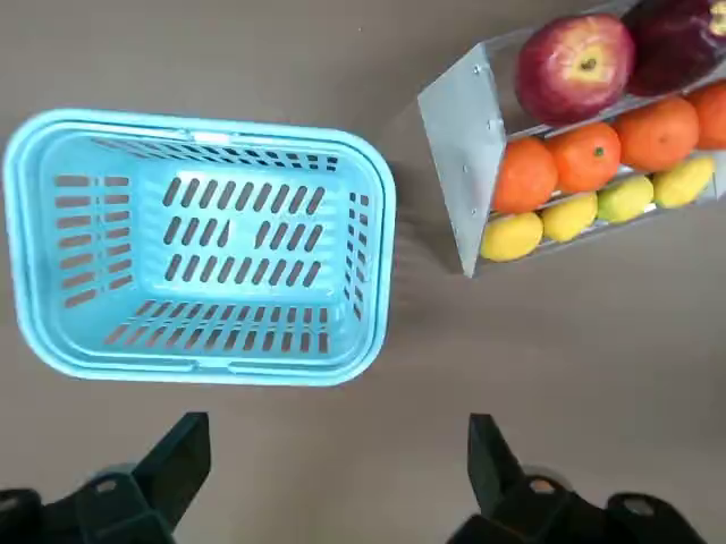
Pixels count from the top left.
In this wrist-cam shot, should you move up or down to point straight at the apple at column 575, row 62?
up
The apple at column 575, row 62, relative to the gripper: left side or right side?
right
Moving forward 3.1 inches along where it's aimed, does the hand stay short of the apple at column 575, row 62? Return a boolean.
true
